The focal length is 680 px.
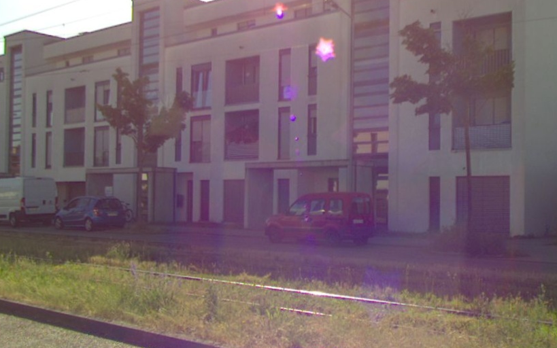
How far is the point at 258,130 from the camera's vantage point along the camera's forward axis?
3415cm

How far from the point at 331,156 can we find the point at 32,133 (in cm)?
2671

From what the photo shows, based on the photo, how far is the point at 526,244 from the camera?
22.4 metres

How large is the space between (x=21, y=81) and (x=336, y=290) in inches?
1737

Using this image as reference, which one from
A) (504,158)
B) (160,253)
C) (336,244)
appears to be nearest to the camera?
(160,253)

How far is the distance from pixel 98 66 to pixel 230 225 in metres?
15.2

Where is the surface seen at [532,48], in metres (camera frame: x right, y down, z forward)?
(9.81, -4.70, 25.92)

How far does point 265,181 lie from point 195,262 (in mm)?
15120

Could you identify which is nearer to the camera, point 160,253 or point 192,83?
point 160,253

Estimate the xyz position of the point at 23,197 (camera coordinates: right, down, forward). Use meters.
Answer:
(-12.67, 1.13, 34.10)

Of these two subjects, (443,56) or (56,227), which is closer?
(443,56)

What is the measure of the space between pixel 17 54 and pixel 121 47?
36.4ft

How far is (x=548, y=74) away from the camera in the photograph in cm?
2715

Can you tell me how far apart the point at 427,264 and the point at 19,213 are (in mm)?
24404

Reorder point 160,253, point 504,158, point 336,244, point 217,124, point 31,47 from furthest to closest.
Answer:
point 31,47 > point 217,124 > point 504,158 > point 336,244 > point 160,253

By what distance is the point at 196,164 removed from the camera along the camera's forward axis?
3759 centimetres

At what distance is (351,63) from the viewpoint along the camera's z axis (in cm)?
3078

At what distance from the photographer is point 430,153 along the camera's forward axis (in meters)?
27.8

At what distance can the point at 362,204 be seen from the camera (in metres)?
21.7

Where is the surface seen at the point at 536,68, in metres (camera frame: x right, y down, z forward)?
(10.12, -4.02, 26.32)

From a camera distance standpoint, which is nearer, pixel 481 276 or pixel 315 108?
pixel 481 276

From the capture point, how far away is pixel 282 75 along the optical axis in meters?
33.5

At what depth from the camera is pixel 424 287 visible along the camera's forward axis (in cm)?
1082
